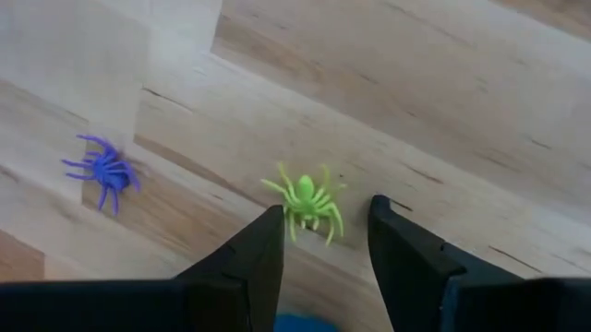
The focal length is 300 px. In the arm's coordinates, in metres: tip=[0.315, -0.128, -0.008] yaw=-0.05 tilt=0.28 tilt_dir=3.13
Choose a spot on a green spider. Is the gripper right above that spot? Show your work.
Green spider: pixel (307, 200)
Spot straight below the gripper: (330, 216)
Gap right in the picture ≈ -0.008 m
Gap up in the picture ≈ 0.007 m
Picture right, in the arm's axes = (cos(yaw), sin(yaw)) = (cos(-0.05), sin(-0.05)) = (0.999, -0.050)
Picture up, in the arm's axes = (-sin(yaw), cos(yaw)) = (0.050, 0.999)
Move = gap right × picture right + gap up × picture up = -0.008 × (0.999, -0.050) + 0.007 × (0.050, 0.999) = (-0.008, 0.007) m
Target = tip + move = (0.315, -0.128) + (-0.008, 0.007) = (0.307, -0.121) m
Length of the move = √((-0.008)² + 0.007²) = 0.011 m
Lined up (within 0.02 m)? 0.011 < 0.02, so yes
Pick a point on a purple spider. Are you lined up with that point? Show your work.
Purple spider: pixel (102, 170)
Spot straight below the gripper: (330, 216)
Gap right in the picture ≈ -0.095 m
Gap up in the picture ≈ 0.010 m
Picture right, in the arm's axes = (cos(yaw), sin(yaw)) = (cos(-0.05), sin(-0.05)) = (0.999, -0.050)
Picture up, in the arm's axes = (-sin(yaw), cos(yaw)) = (0.050, 0.999)
Move = gap right × picture right + gap up × picture up = -0.095 × (0.999, -0.050) + 0.010 × (0.050, 0.999) = (-0.094, 0.015) m
Target = tip + move = (0.315, -0.128) + (-0.094, 0.015) = (0.221, -0.113) m
Length of the move = √((-0.094)² + 0.015²) = 0.095 m
Lined up (within 0.02 m)? 0.095 ≥ 0.02, so no
